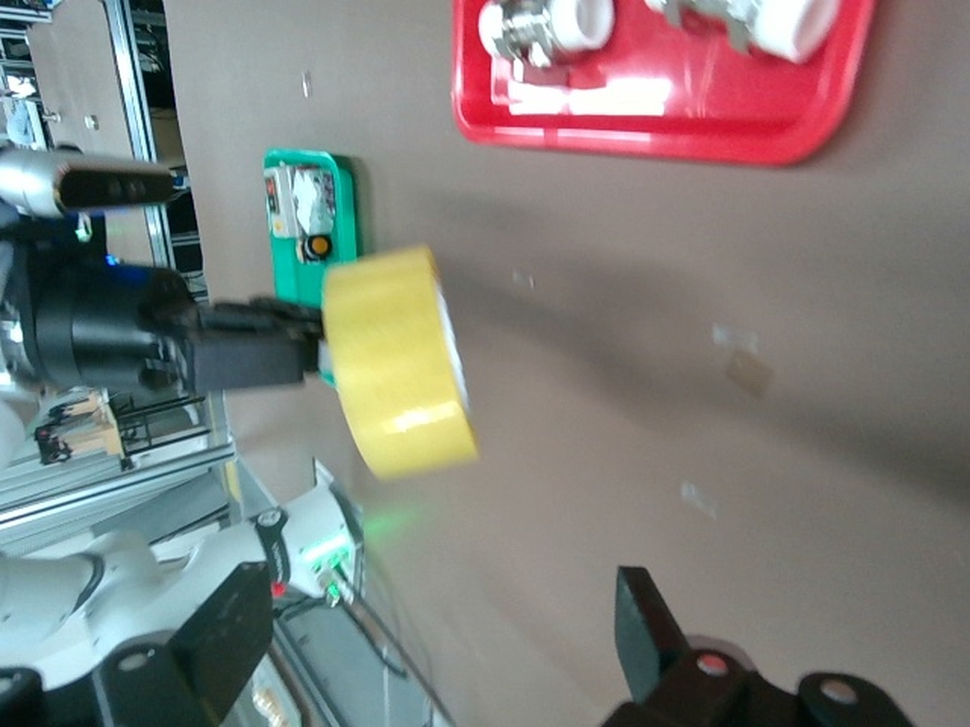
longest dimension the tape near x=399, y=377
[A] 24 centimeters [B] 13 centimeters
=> B
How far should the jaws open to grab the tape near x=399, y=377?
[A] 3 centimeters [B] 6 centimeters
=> B
